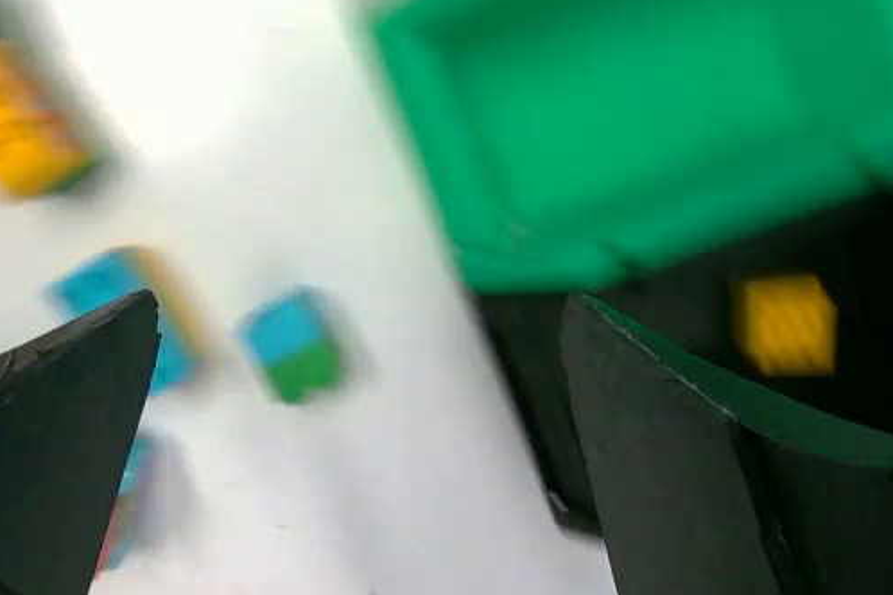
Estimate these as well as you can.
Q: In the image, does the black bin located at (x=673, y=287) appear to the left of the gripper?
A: No
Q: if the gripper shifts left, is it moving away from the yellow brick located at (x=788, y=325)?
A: Yes
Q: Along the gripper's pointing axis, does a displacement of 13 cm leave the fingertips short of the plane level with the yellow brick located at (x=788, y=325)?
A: No
